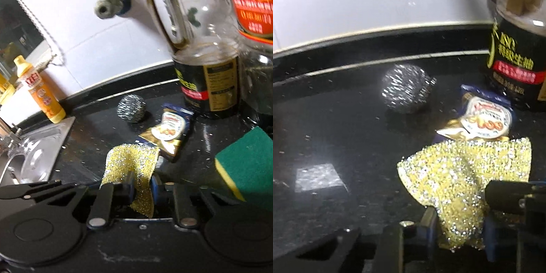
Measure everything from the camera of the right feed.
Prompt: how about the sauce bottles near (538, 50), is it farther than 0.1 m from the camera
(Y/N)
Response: Y

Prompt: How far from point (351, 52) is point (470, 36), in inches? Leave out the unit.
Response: 6.5

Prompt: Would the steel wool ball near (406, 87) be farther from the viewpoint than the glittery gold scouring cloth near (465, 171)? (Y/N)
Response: Y

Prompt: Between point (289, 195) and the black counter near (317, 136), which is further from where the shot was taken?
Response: black counter near (317, 136)

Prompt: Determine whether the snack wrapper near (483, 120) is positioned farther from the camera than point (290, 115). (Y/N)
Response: N

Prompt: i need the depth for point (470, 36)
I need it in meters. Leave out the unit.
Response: 0.332

